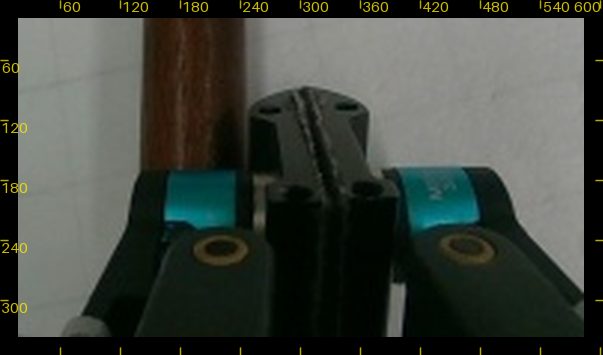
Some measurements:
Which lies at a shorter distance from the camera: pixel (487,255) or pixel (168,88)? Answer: pixel (487,255)
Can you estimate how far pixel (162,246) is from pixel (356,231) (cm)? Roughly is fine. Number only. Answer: 2
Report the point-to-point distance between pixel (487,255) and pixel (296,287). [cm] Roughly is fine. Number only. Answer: 2
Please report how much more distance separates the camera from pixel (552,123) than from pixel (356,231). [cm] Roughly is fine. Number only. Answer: 4
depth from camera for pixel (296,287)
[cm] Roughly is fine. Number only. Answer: 8
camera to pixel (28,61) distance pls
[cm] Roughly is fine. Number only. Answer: 12
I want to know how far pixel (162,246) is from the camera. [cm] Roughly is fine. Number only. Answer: 8
